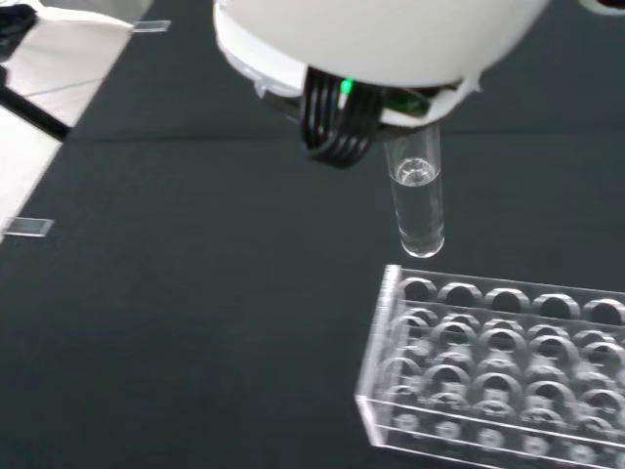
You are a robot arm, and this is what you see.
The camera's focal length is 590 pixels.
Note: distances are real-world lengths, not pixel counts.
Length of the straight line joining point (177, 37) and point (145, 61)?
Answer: ~4.6 cm
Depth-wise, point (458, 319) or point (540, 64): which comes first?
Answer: point (458, 319)
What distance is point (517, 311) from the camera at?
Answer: ~38.6 cm
